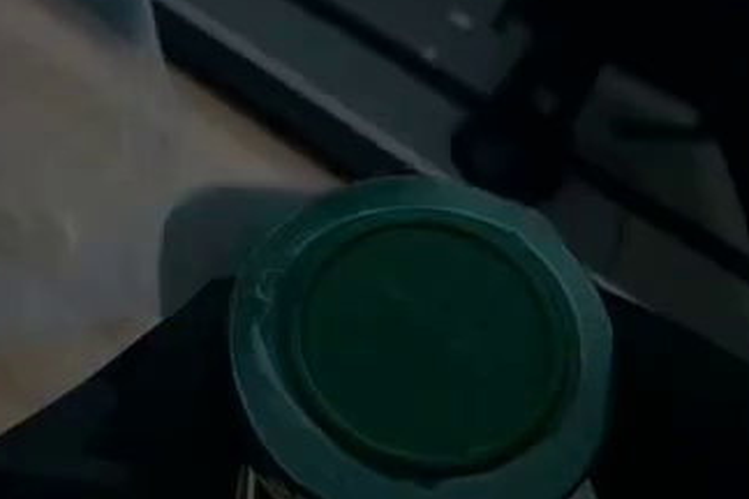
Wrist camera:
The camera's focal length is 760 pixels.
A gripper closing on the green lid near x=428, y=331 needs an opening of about 1.3 inches.
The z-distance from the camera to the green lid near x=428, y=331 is 3.5 inches.
